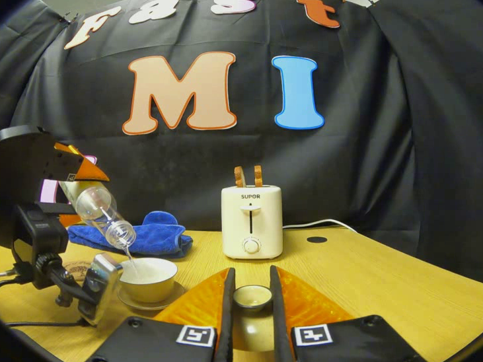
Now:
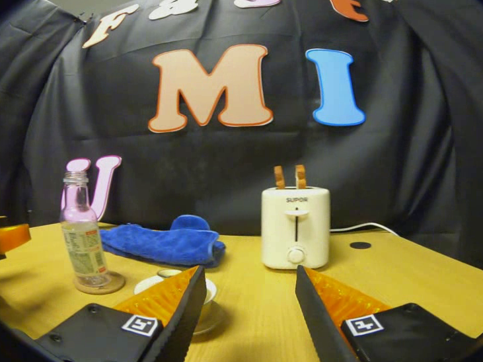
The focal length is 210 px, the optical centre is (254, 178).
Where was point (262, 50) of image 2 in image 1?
[231, 57]
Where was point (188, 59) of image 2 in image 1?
[161, 65]
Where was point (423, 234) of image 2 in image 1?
[382, 230]
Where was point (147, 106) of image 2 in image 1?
[121, 109]
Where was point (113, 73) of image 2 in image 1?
[91, 75]
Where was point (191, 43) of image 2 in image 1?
[165, 49]
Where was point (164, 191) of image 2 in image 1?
[136, 189]
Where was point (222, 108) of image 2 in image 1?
[190, 113]
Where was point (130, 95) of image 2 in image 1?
[106, 98]
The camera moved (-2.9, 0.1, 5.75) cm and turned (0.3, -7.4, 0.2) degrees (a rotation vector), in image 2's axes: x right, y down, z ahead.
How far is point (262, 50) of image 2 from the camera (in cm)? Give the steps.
Same point in image 1: (231, 57)
Lens distortion: too large to triangulate
Depth by eye ~ 59.0 cm
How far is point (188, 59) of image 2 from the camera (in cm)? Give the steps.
Same point in image 1: (161, 65)
Lens distortion: too large to triangulate
Depth by eye ~ 58.1 cm
